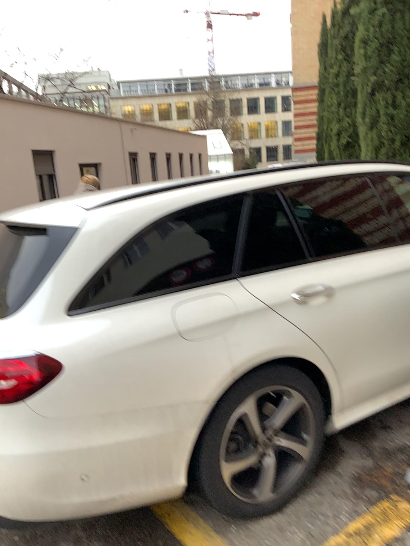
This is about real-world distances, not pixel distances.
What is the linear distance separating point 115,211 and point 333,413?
4.43ft

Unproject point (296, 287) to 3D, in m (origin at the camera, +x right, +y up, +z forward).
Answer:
(0.40, -0.09, 1.95)

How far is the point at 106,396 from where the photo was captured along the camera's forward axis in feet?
5.07

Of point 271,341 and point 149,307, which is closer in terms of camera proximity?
point 149,307

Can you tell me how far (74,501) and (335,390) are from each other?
3.90 ft

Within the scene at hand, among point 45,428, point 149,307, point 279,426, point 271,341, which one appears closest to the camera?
point 45,428

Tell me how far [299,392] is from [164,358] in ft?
2.22

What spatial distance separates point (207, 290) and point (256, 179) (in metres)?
0.65

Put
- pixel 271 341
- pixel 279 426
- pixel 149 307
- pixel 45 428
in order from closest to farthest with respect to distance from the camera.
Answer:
1. pixel 45 428
2. pixel 149 307
3. pixel 271 341
4. pixel 279 426

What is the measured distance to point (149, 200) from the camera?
6.21 feet

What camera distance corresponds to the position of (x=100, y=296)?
1672 millimetres

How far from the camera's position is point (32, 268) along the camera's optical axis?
1.66 meters

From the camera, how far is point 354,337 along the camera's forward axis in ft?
6.82

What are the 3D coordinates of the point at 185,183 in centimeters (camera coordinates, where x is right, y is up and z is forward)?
(-8, 36, 195)

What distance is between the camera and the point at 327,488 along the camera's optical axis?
6.74 feet

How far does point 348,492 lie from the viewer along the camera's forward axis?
2.02 meters

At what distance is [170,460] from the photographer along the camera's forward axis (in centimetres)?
167

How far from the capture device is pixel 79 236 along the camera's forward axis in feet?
5.59

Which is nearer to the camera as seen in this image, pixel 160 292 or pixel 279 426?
pixel 160 292

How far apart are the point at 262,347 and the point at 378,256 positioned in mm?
842

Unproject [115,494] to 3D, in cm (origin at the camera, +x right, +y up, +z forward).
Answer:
(-32, -81, 161)

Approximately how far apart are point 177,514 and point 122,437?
2.17ft

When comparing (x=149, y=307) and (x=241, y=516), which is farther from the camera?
(x=241, y=516)
